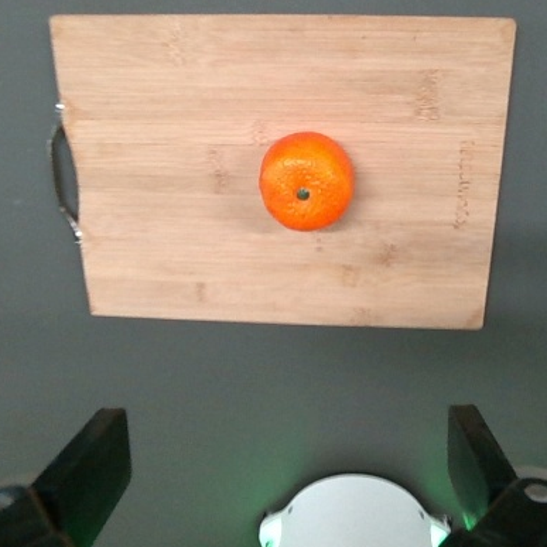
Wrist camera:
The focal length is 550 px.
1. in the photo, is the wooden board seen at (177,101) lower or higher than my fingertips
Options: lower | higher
higher
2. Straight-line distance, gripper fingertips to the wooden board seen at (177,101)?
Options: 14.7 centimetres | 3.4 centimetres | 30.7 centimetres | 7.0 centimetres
30.7 centimetres
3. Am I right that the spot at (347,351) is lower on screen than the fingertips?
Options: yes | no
no
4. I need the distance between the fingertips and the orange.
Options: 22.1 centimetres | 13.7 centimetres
22.1 centimetres
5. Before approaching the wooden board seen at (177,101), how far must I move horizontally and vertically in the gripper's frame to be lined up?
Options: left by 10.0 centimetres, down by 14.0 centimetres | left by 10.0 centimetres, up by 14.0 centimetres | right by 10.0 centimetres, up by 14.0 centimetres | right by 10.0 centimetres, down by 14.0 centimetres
left by 10.0 centimetres, up by 14.0 centimetres
